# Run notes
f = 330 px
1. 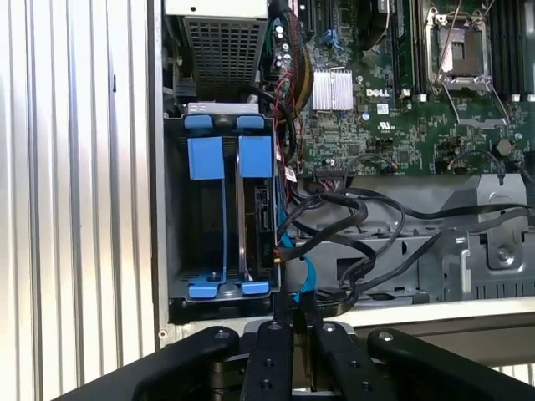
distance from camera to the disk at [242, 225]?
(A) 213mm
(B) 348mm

A

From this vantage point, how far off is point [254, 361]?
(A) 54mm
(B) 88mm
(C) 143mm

B

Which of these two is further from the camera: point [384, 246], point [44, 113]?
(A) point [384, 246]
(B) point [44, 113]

B

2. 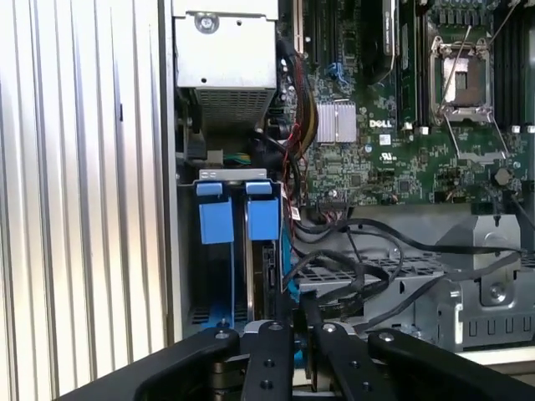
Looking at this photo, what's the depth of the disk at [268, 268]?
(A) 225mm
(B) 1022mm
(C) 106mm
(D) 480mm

A

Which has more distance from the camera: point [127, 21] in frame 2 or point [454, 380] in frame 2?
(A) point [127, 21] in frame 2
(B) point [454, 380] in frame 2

A

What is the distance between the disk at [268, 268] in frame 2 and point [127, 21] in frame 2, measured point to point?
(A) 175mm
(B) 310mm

B

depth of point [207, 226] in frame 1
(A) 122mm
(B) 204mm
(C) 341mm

C

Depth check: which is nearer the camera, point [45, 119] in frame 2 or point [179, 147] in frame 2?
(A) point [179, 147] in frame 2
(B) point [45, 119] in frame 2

A

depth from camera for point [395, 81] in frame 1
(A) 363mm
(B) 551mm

A

